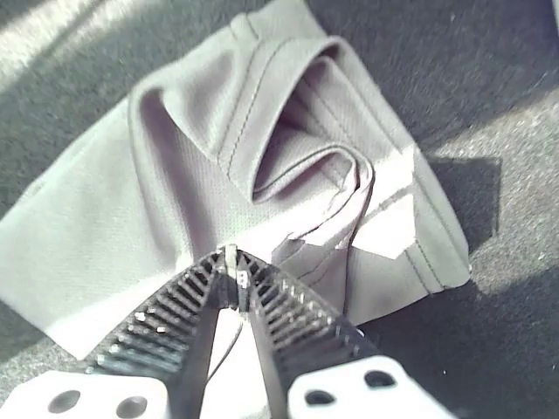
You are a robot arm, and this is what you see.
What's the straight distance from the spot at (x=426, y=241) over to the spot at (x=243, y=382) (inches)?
~4.3 in
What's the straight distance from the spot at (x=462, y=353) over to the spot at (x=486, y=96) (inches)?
~4.8 in
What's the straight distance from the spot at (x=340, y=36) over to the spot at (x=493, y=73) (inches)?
~2.4 in
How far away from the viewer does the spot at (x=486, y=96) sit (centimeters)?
It's 15.7 cm away.
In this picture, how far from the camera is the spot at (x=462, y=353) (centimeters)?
I'd say 19.5 cm.
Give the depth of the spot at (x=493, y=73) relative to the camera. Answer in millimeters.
Its depth is about 155 mm.
